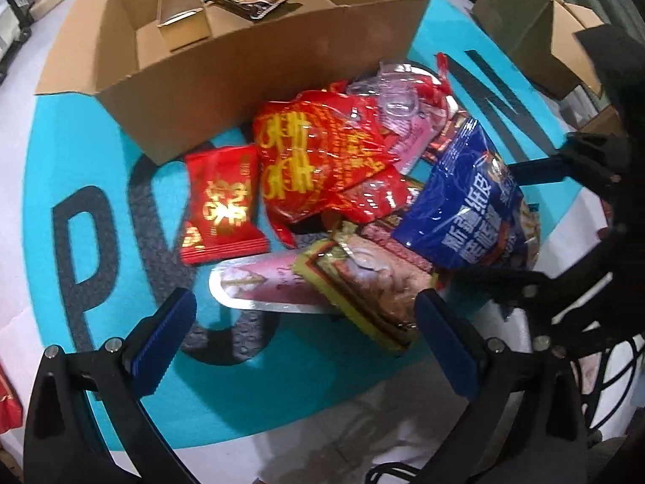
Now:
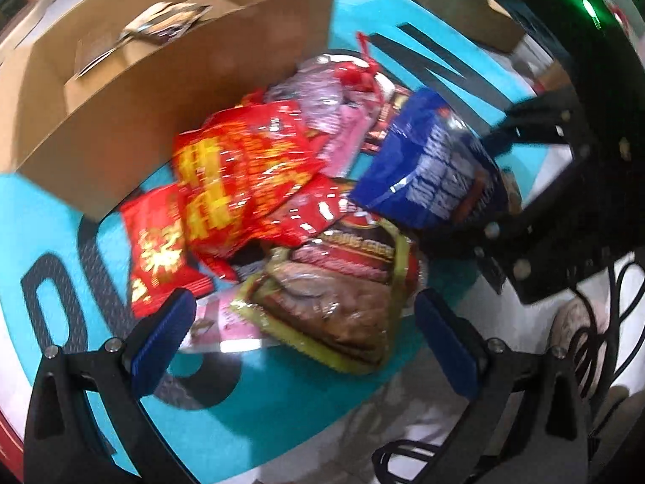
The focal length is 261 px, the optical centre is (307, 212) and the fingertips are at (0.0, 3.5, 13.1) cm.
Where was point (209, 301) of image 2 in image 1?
[263, 259]
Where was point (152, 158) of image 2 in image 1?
[226, 119]
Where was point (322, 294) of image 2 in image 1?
[380, 270]
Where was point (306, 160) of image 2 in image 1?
[380, 151]
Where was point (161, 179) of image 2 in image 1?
[233, 139]
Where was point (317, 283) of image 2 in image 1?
[376, 260]
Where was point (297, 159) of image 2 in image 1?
[372, 149]
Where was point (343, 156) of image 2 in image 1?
[406, 158]
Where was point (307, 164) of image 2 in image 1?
[381, 155]
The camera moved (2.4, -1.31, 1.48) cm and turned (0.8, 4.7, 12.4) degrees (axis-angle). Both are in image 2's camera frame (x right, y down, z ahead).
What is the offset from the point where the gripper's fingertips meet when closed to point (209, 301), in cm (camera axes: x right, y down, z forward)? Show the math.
Same point in image 1: (263, 259)
Lens distortion: too large to triangulate
Depth by eye ≈ 13.4 cm
Right of the camera ≈ -5.5 cm
Down from the camera ≈ 5.0 cm
Offset = (right, down, depth) - fingertips = (-5.5, 5.0, 13.4) - (0.0, 3.5, 13.1) = (-5.5, 1.5, 0.3) cm
Would the fingertips close on that exact spot? no
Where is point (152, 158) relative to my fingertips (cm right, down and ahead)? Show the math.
Same point in image 1: (226, 119)
Lens distortion: too large to triangulate
Depth by eye ≈ 14.8 cm
Right of the camera ≈ -10.3 cm
Down from the camera ≈ -3.5 cm
Offset = (right, down, depth) - fingertips = (-10.3, -3.5, 14.8) - (0.0, 3.5, 13.1) = (-10.3, -7.0, 1.7) cm
Would the fingertips close on that exact spot? no
